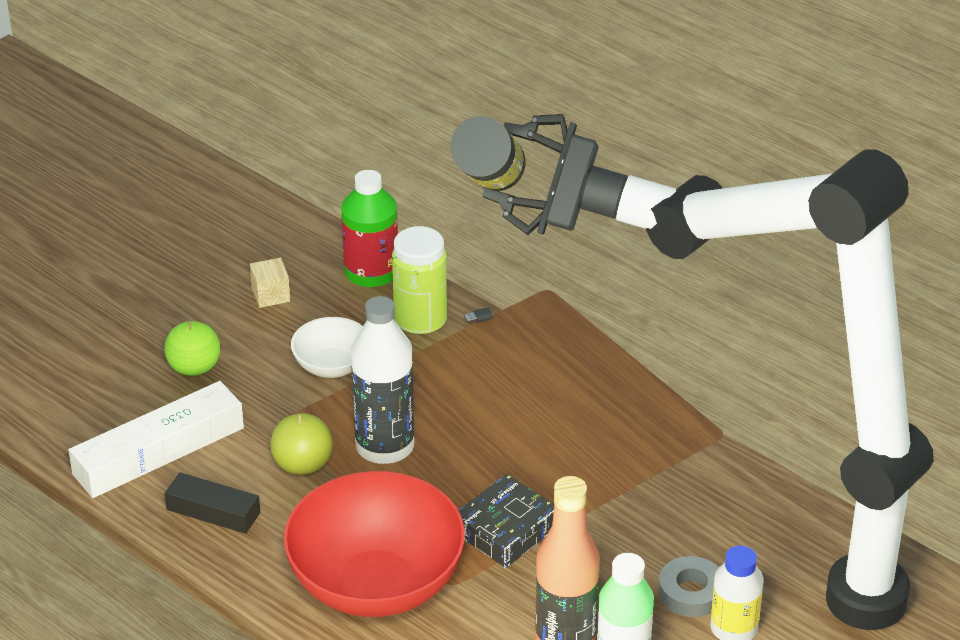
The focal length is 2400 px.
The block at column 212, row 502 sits 2.50 m from the camera.
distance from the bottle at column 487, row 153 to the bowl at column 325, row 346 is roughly 0.45 m
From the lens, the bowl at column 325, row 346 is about 2.71 m away.
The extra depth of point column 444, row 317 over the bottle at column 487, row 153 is 0.38 m.
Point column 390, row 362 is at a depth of 2.49 m.
